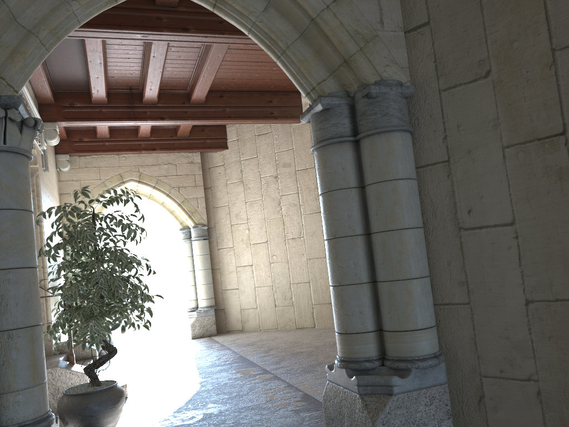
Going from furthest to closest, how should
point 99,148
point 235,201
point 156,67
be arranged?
point 235,201
point 99,148
point 156,67

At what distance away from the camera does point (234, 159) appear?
7.91 metres

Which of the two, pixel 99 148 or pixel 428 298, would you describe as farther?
pixel 99 148

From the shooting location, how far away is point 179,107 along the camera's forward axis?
6257 millimetres

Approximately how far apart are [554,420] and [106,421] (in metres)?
2.47

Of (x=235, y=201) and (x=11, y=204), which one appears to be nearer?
(x=11, y=204)

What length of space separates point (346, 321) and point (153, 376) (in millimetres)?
3210

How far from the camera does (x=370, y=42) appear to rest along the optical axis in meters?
2.34

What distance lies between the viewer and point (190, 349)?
6551 millimetres

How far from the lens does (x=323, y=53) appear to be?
238 cm

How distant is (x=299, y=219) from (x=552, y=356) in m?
5.47

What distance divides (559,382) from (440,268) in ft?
2.25

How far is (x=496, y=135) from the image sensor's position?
7.19 ft

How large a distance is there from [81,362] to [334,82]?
407 cm

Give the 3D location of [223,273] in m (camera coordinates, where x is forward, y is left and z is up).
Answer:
(7.98, 0.99, -0.61)

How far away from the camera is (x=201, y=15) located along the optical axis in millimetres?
4091

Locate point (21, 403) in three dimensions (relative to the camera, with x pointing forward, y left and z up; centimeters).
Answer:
(186, 99, -63)

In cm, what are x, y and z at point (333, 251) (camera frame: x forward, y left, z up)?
(242, -24, -7)

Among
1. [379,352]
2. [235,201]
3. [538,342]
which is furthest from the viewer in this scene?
[235,201]

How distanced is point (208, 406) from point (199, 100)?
4004mm

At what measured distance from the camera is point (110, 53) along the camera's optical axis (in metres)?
5.09

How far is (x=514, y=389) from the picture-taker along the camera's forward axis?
217 cm

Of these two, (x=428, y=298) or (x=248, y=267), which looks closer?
(x=428, y=298)
